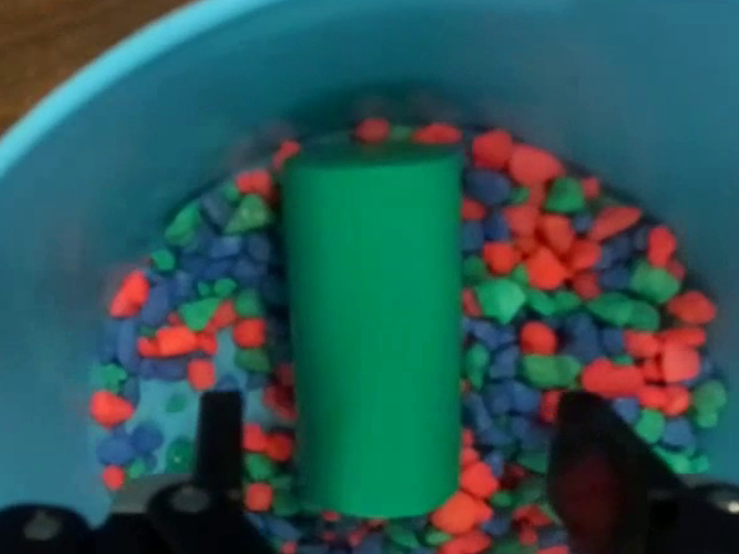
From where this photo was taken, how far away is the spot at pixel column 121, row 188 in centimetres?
14.1 cm

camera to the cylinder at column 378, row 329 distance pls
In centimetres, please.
15.4 cm

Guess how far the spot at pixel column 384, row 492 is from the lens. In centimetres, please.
16.0 cm

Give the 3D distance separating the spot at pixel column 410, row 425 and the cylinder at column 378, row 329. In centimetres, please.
1.8 cm

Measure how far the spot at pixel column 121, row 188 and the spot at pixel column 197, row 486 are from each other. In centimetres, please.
4.8 cm

